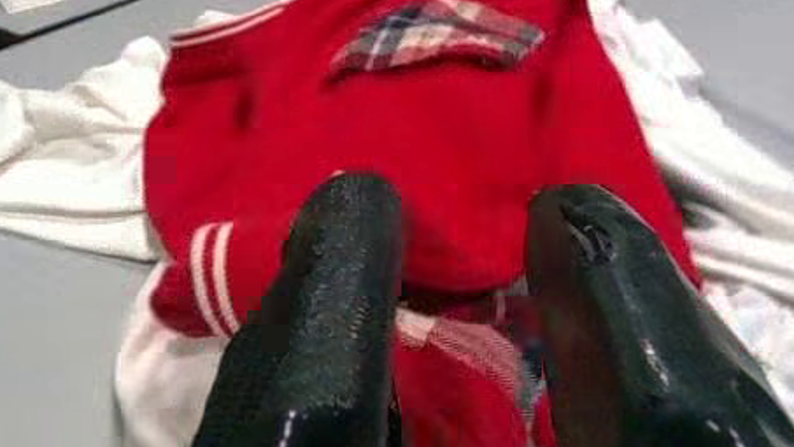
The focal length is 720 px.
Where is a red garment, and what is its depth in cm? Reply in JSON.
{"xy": [263, 116], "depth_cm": 29.7}
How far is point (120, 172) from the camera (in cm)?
37.9
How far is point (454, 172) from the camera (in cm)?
24.1
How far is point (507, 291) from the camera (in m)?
0.21
